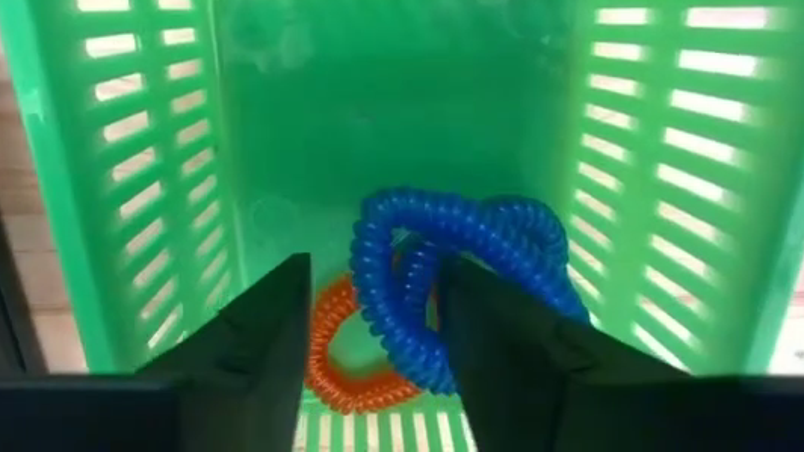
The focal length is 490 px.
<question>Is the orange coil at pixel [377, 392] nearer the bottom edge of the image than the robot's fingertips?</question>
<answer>yes</answer>
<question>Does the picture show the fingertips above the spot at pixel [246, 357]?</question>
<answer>yes</answer>
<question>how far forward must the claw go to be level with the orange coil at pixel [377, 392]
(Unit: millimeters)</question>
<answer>17 mm</answer>
